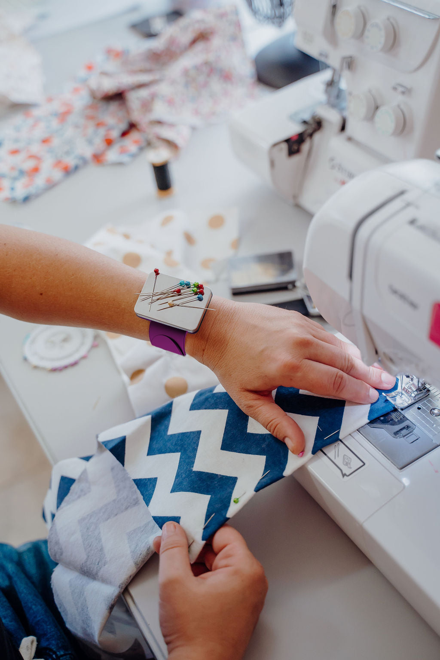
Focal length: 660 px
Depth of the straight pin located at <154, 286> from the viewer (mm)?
Roughly 588 millimetres.
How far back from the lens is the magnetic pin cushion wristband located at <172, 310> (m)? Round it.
Roughly 0.58 metres.
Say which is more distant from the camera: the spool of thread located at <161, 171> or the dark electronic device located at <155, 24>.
The dark electronic device.
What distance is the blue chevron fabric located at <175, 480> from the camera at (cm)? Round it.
Roughly 55 centimetres.
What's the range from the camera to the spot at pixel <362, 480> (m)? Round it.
Roughly 0.52 metres.
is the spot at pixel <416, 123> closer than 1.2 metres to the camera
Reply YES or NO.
YES.
